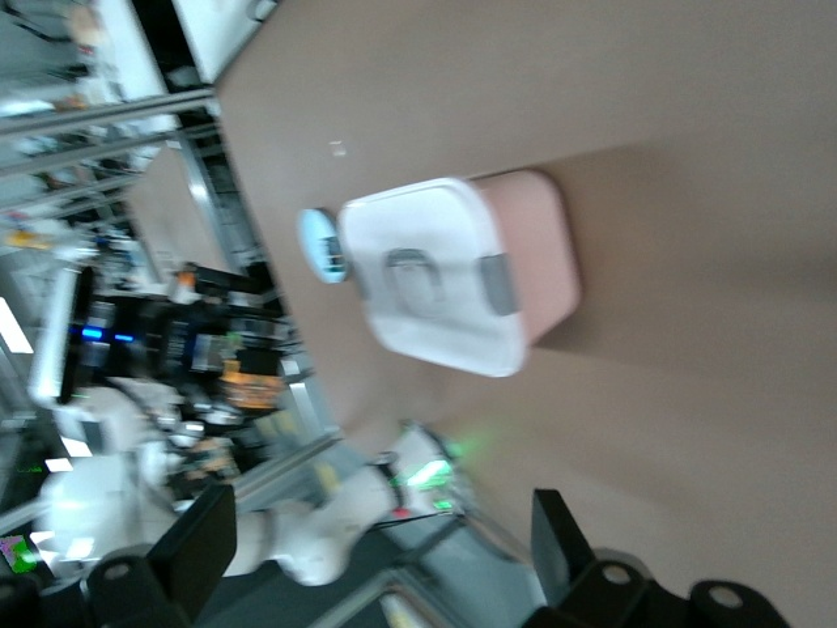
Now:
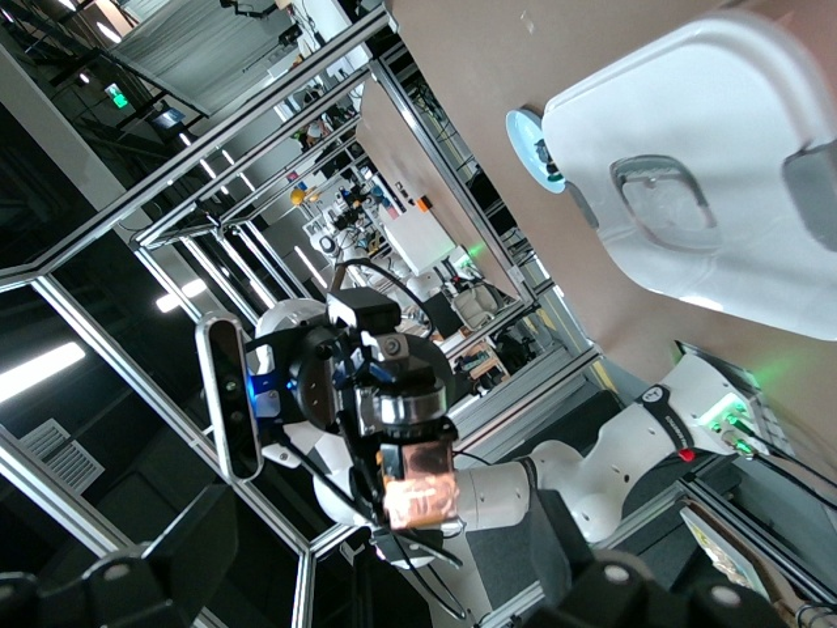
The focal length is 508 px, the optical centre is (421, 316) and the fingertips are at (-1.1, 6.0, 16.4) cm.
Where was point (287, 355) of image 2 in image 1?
[124, 316]
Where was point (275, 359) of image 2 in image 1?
[115, 316]
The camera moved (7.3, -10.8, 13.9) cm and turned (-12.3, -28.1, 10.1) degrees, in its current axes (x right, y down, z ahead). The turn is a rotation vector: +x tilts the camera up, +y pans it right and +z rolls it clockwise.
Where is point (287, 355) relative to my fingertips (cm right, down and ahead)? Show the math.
In image 1: (124, 316)
Lens distortion: small
Corrected for the turn = (124, 316) rotated by (12.3, 28.1, -10.1) degrees = (394, 237)
Disparity in y = 237 - 355 = -118 px
Pixels from centre = 237 - 316 = -79 px
Depth = (focal length * move down - pixels from centre * move ahead) / disparity = (508 * (-10.8) - (-79) * 13.9) / (-118) = (-5486.4 - (-1098.1)) / (-118) = -4388.3 / (-118) = 37.2 cm
Right of the camera = (x - centre x) * depth / focal length = (287 - 421) * 37.2 / 508 = -9.8 cm
Down from the camera = (y - centre y) * depth / focal length = (355 - 316) * 37.2 / 508 = 2.9 cm
From the fingertips = (right, down, depth) - fingertips = (-9.8, 2.9, 37.2) - (-1.1, 6.0, 16.4) = (-8.7, -3.1, 20.8) cm
Is that point where the fingertips would close? no
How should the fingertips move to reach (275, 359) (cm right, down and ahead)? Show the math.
In image 1: (115, 316)
Lens distortion: small
Corrected for the turn = (115, 316) rotated by (12.3, 28.1, -10.1) degrees = (387, 238)
Disparity in y = 238 - 359 = -121 px
Pixels from centre = 238 - 316 = -78 px
Depth = (focal length * move down - pixels from centre * move ahead) / disparity = (508 * (-10.8) - (-78) * 13.9) / (-121) = (-5486.4 - (-1084.2)) / (-121) = -4402.2 / (-121) = 36.4 cm
Right of the camera = (x - centre x) * depth / focal length = (275 - 421) * 36.4 / 508 = -10.5 cm
Down from the camera = (y - centre y) * depth / focal length = (359 - 316) * 36.4 / 508 = 3.1 cm
From the fingertips = (right, down, depth) - fingertips = (-10.5, 3.1, 36.4) - (-1.1, 6.0, 16.4) = (-9.4, -2.9, 20.0) cm
Is that point where the fingertips would close? no
